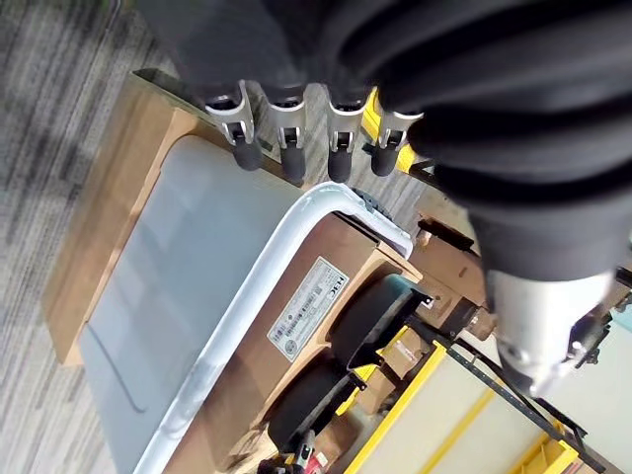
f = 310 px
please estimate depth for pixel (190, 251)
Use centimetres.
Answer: Around 46.8 cm.
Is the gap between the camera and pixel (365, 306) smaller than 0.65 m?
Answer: yes
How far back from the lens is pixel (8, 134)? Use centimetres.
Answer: Estimated at 46.7 cm.
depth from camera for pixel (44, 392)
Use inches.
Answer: Maybe 30.7 in.
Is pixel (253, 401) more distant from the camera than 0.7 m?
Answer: no
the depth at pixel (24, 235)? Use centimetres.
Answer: 55.5 cm from the camera.
